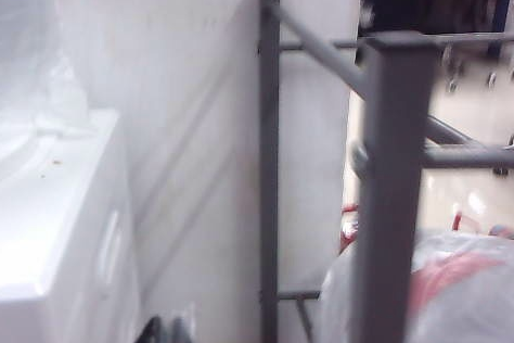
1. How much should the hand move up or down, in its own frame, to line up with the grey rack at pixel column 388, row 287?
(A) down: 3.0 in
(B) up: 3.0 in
(A) down: 3.0 in
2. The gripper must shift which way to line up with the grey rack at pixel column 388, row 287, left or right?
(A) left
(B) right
(B) right
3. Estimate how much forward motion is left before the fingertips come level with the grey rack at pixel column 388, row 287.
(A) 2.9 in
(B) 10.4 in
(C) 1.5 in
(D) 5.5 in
(A) 2.9 in
